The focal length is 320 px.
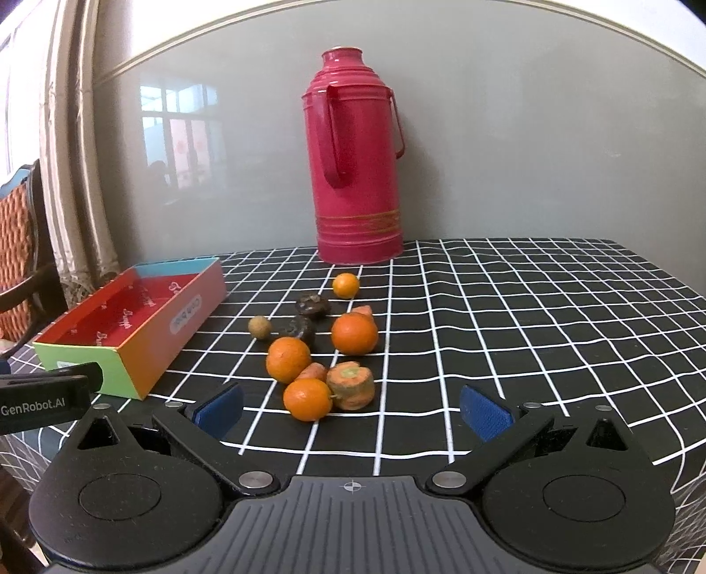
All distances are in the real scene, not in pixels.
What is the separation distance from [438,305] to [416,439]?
0.203m

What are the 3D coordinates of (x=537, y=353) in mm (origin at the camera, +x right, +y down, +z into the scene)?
(171, 44, 269)

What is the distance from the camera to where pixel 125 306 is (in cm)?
42.0

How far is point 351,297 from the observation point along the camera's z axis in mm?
410

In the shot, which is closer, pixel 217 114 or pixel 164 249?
pixel 217 114

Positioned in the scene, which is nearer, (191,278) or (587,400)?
(587,400)

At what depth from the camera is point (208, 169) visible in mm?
627

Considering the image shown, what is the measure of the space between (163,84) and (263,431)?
788mm

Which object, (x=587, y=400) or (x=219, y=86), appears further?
(x=219, y=86)

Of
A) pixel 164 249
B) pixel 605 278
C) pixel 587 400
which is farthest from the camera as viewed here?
pixel 164 249

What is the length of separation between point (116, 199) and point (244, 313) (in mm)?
626

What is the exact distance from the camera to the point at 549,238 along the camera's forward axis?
59.2 cm

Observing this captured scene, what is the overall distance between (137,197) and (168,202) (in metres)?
0.111

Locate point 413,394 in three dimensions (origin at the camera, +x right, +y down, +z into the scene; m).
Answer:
(0.047, 0.067, 0.243)

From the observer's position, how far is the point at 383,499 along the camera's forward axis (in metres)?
0.052

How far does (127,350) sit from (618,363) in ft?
1.459

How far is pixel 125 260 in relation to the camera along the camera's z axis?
0.743 m

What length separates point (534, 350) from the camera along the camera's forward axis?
0.275 m

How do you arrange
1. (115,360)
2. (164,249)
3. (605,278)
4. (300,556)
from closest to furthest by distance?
(300,556), (115,360), (605,278), (164,249)

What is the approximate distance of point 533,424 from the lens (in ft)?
0.237

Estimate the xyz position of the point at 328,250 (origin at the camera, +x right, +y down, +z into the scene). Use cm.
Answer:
(-3.8, -9.1, 53.9)

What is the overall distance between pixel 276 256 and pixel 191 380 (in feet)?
1.205

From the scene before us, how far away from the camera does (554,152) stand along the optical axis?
1.726 ft
